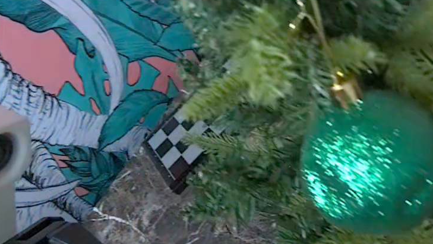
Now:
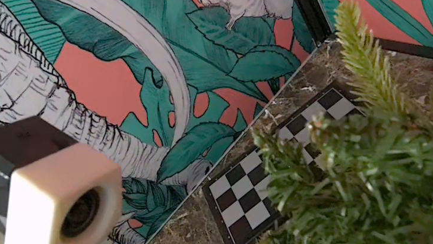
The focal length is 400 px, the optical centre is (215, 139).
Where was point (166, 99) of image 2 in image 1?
[99, 68]
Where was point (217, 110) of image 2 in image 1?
[149, 78]
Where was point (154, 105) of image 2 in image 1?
[88, 74]
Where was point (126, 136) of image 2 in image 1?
[65, 105]
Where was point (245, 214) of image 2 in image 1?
[181, 155]
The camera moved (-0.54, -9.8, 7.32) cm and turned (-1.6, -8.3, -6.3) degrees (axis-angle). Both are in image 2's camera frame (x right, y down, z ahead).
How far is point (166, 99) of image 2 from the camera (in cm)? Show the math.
Match in image 1: (99, 68)
Lens distortion: small, but non-square pixels can throw off triangulation
Depth by eye ≈ 70.4 cm
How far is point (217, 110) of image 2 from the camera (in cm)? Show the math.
Match in image 1: (149, 78)
Lens distortion: small, but non-square pixels can throw off triangulation
Depth by eye ≈ 76.6 cm
